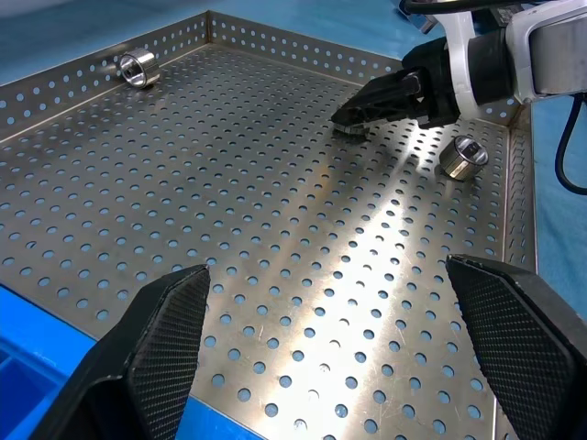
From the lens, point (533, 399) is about 0.067 meters away.
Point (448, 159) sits 0.317 meters from the camera.
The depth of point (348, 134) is 0.354 meters.
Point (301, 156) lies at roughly 0.326 meters from the camera.
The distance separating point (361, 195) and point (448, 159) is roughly 0.091 meters.
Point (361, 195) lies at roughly 0.293 meters from the camera.
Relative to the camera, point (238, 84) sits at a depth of 0.411 meters.
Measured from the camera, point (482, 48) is 0.248 meters away.
